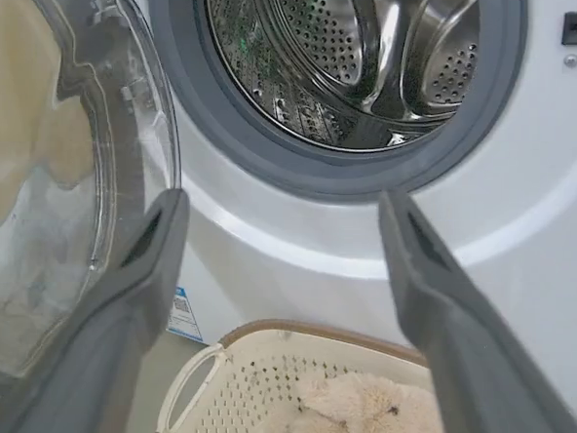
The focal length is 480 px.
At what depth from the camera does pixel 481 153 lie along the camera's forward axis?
1.261 feet

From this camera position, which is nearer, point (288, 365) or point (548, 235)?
point (548, 235)

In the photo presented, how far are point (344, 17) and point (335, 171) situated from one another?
1.259ft

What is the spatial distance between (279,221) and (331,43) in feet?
1.301

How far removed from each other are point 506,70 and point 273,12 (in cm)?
55.1

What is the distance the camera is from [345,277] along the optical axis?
506 millimetres

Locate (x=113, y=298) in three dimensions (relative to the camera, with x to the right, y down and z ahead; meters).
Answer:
(-0.030, 0.014, 0.081)

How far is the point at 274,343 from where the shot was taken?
23.00 inches

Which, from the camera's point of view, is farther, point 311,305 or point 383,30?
point 383,30

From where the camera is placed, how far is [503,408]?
67 millimetres

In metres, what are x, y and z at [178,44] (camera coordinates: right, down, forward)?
(-0.110, -0.173, 0.465)

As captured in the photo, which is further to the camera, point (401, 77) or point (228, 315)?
point (401, 77)

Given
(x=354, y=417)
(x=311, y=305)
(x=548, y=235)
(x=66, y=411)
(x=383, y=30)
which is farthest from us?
(x=383, y=30)

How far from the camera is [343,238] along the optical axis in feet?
1.638

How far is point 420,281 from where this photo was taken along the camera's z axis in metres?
0.085

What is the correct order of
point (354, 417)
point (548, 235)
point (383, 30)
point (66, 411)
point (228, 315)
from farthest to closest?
point (383, 30), point (228, 315), point (354, 417), point (548, 235), point (66, 411)

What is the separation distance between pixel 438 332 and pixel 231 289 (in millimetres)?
546

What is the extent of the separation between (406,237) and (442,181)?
0.341m

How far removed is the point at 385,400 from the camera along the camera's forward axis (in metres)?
0.474

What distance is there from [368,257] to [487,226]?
125 mm

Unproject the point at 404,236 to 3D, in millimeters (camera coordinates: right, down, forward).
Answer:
(23, 4, 94)

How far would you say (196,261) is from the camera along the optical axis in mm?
615

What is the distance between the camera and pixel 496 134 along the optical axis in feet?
1.214
